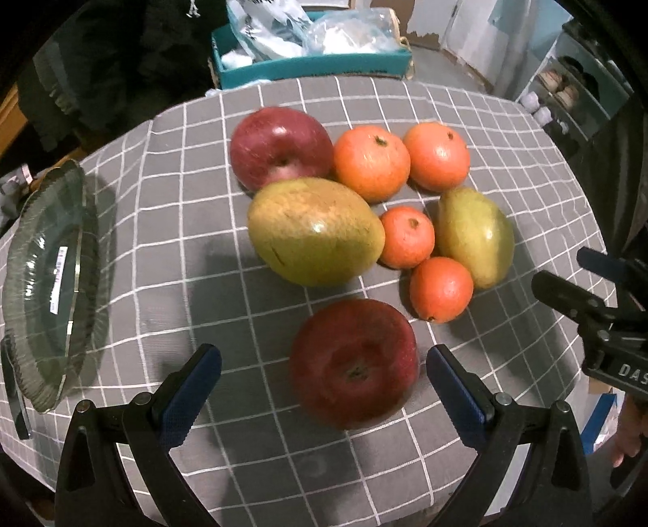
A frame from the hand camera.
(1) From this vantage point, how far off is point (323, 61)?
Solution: 29.1 centimetres
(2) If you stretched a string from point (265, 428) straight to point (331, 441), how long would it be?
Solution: 4.3 centimetres
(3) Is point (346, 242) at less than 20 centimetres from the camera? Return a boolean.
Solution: true
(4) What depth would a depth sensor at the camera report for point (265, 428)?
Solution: 13.3 centimetres
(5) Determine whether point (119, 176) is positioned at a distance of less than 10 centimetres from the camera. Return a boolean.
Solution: false
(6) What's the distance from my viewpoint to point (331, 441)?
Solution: 13.5 centimetres
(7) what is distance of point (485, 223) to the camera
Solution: 14.1 centimetres
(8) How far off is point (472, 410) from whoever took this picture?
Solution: 6.2 centimetres
